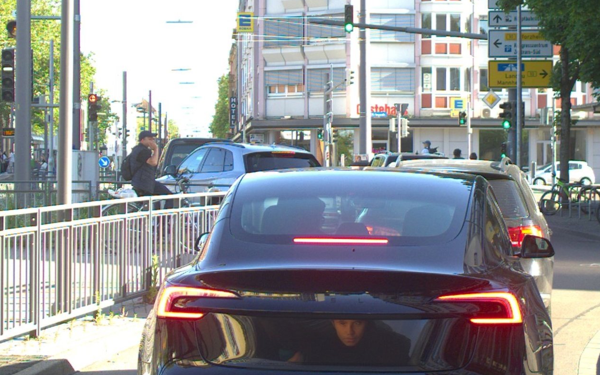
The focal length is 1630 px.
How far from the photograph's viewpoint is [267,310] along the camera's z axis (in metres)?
6.48

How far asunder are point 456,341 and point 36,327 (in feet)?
18.2

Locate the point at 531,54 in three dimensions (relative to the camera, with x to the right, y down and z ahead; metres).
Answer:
(6.94, -3.96, 48.98)

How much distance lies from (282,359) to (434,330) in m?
0.63

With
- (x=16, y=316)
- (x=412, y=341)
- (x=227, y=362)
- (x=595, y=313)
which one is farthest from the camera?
(x=595, y=313)

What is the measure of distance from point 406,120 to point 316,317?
7002cm

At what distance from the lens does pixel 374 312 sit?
21.6 ft

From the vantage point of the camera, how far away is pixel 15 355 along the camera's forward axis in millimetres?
11059

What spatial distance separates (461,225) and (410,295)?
14.8 inches

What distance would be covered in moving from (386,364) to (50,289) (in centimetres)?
556

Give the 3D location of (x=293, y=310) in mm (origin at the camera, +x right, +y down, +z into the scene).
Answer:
(-27, 500, 6646)

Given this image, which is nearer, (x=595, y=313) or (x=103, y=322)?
(x=103, y=322)

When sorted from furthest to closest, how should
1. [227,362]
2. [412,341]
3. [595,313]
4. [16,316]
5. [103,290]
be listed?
[595,313] > [103,290] > [16,316] > [227,362] > [412,341]

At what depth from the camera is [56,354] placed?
11.2m

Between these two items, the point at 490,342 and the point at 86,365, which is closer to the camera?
the point at 490,342

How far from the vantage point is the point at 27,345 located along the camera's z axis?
11.5 m

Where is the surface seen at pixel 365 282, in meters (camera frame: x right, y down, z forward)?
(0.27, 0.39, 6.63)

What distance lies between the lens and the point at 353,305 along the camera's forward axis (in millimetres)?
6548

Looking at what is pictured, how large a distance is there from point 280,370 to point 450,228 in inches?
42.3

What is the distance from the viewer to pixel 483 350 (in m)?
6.59

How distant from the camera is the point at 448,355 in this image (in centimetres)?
661

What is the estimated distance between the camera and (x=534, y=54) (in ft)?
160

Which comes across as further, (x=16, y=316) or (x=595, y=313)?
(x=595, y=313)
